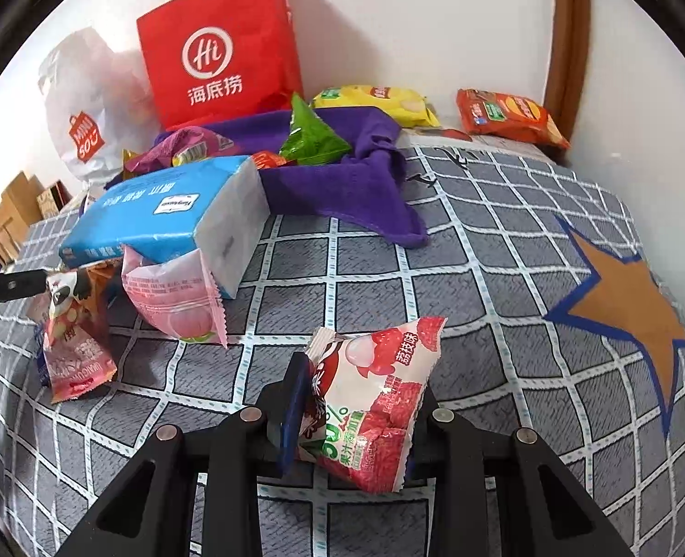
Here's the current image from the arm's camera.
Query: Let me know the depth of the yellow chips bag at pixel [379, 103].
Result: roughly 34.1 cm
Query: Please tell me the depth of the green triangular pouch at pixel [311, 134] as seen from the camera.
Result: roughly 24.0 cm
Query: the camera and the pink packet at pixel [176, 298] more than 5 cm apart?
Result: yes
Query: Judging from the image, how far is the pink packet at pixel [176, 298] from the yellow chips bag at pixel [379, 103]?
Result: roughly 36.3 cm
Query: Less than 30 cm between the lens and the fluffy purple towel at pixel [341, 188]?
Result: yes
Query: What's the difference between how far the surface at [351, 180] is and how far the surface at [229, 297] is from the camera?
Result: roughly 2.7 cm
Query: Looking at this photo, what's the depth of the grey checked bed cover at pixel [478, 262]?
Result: roughly 16.1 cm
